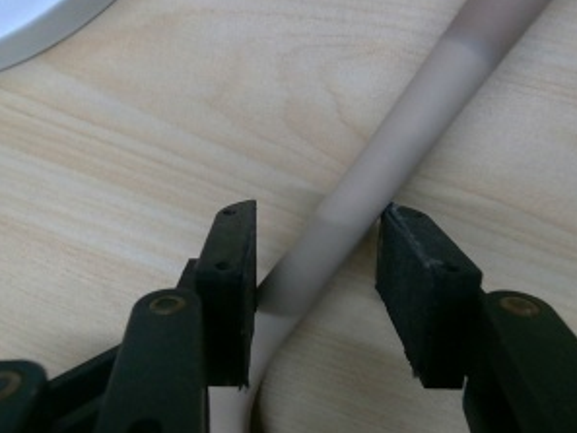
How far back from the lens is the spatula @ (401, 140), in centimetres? 8.9 centimetres
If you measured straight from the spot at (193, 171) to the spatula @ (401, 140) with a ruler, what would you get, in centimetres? 6.1 centimetres
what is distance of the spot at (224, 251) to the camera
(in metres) 0.075 metres
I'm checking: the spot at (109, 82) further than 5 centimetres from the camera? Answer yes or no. yes
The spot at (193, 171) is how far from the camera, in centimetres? 12.2 centimetres
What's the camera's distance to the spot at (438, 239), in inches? 3.1 inches
